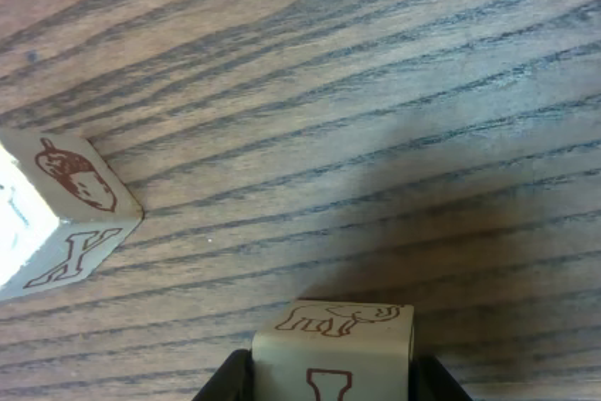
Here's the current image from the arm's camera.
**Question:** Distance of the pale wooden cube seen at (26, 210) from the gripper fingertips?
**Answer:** 3.1in

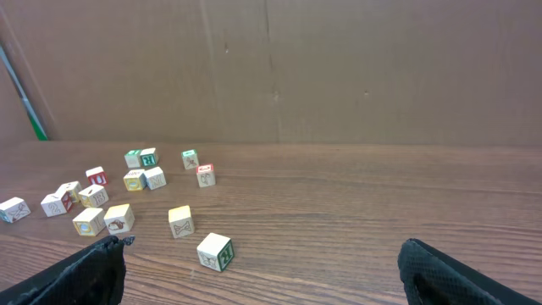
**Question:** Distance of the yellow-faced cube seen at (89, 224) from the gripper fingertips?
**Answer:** 16.1in

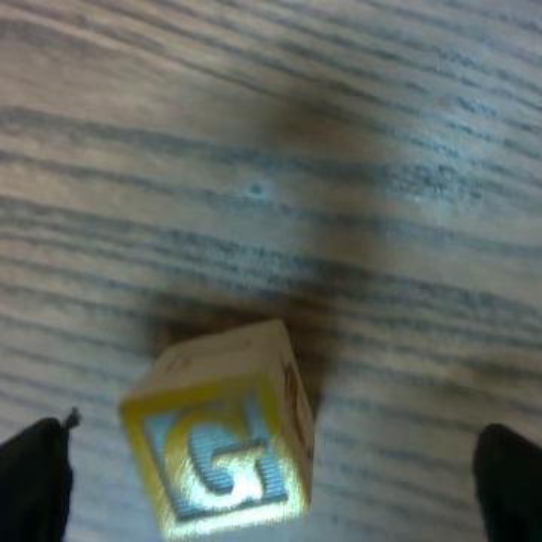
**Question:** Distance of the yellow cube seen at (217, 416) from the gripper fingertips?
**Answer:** 0.7in

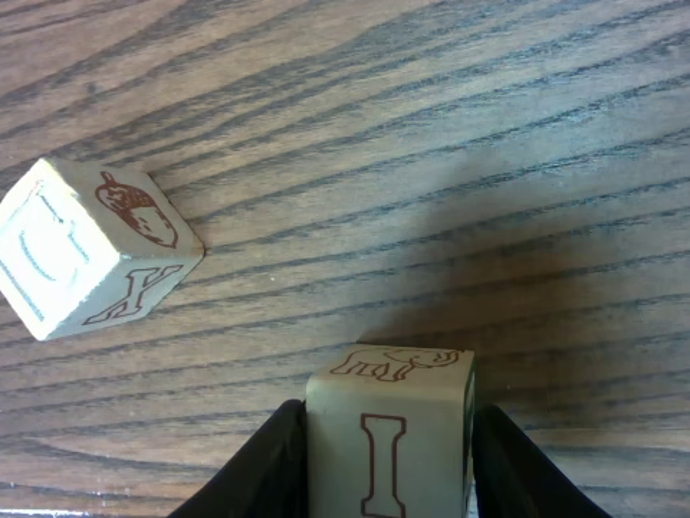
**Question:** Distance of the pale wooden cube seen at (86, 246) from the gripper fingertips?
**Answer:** 3.0in

